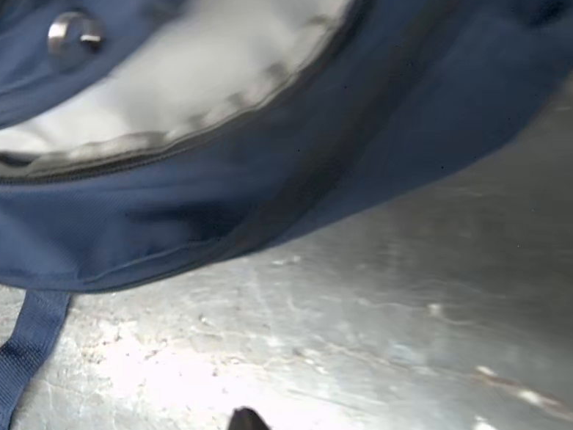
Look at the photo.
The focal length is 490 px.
Query: From where this photo was taken, how far away is the loose strap at (11, 378)? Tell me briefly.
Result: It's roughly 8.4 in from the lens.
Query: How far back from the spot at pixel (477, 144) is the spot at pixel (163, 398) along the optical axis? Tell me briefly.
Result: Close to 1.1 in.
Query: How far apart, point to point, are the spot at pixel (549, 219) and the loose strap at (11, 378)? Tell me briefly.
Result: roughly 8.4 in
Query: Estimate how far from the lens the spot at pixel (426, 251) is. Tell me briefly.
Result: 7.6 in or so.
Query: distance the spot at pixel (163, 398) and the spot at pixel (426, 251)
Tell me briefly.
Result: That's roughly 4.4 in.
Query: If I'm looking through this camera, how far away is the spot at pixel (392, 250)? Tell me briefly.
Result: Its depth is about 7.7 in.
Query: If I'm looking through this camera, how far away is the spot at pixel (549, 219)? Tell me briefly.
Result: Roughly 7.4 in.
